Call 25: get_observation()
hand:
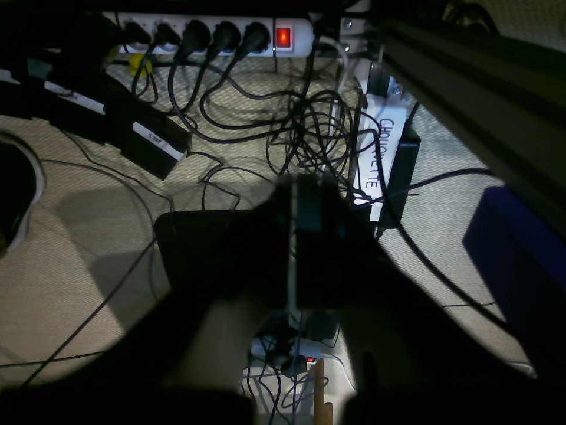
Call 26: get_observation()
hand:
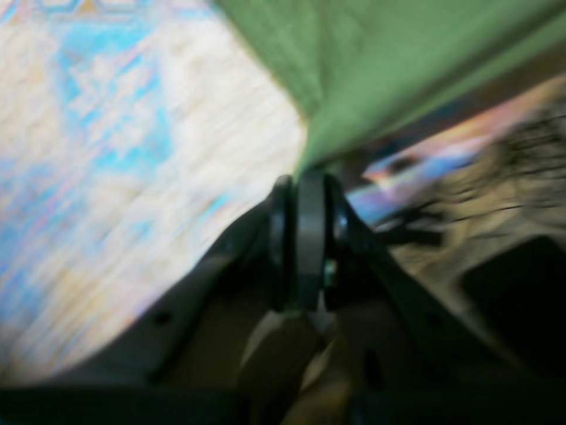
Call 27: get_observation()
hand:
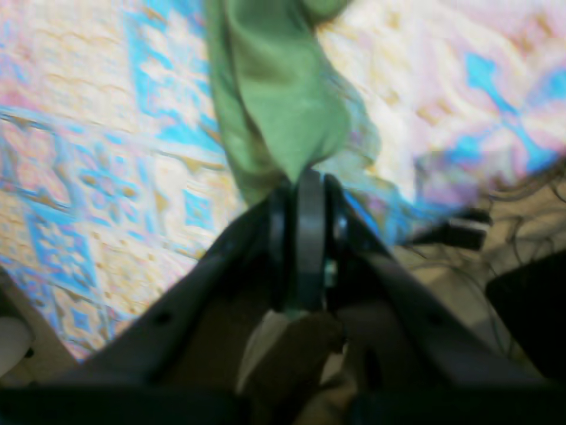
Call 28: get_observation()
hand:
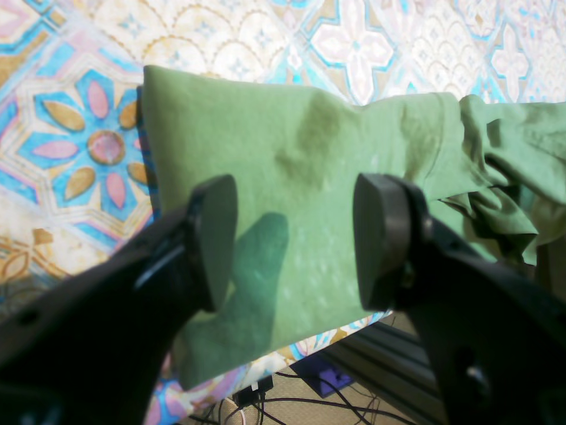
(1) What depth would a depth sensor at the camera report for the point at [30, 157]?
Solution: 15.7 cm.
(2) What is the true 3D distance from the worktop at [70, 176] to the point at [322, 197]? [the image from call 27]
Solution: 28.2 cm.
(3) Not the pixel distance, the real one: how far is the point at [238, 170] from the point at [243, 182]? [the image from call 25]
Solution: 2.7 cm.
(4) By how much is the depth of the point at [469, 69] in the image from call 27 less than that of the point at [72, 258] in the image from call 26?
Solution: 15.6 cm.
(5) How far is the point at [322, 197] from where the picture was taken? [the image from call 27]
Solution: 9.6 cm.
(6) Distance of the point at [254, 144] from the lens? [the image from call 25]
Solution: 61.9 cm.
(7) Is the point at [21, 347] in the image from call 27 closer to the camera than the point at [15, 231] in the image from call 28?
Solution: No.
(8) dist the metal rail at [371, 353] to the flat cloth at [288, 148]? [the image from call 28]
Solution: 29.9 cm.
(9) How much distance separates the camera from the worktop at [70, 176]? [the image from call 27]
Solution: 29.5 cm.
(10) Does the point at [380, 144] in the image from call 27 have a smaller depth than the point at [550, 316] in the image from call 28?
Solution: No.
